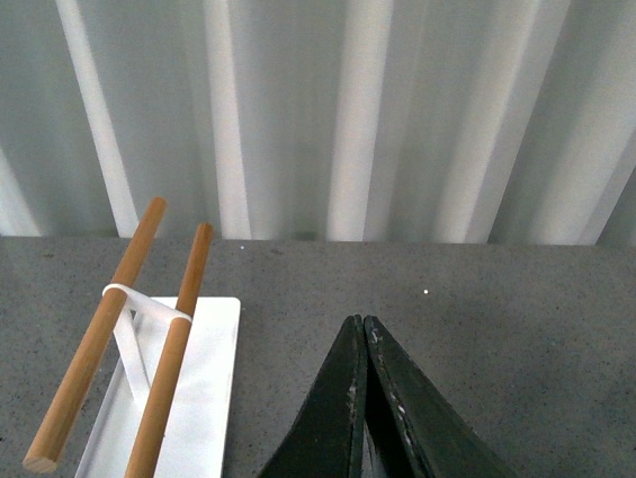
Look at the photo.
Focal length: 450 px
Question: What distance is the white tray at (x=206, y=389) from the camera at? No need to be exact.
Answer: roughly 16 in

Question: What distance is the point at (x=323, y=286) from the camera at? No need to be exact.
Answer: roughly 21 in

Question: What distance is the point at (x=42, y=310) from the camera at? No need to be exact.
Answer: roughly 19 in

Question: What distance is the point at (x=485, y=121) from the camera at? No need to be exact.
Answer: roughly 21 in

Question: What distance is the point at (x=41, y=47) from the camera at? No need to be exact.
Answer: roughly 19 in

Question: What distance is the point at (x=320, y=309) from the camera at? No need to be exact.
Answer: roughly 20 in

